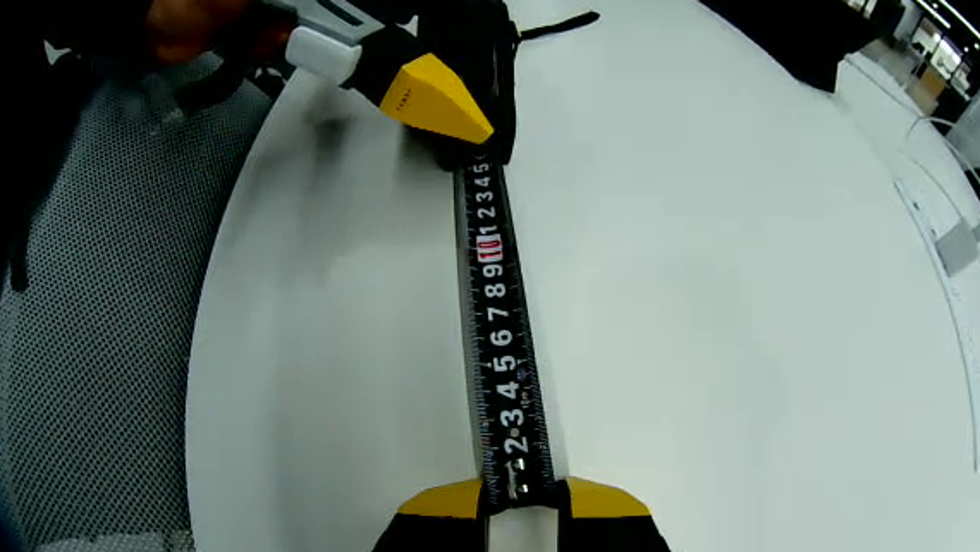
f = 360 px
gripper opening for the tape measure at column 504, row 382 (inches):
0.9
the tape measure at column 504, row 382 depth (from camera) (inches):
4.7
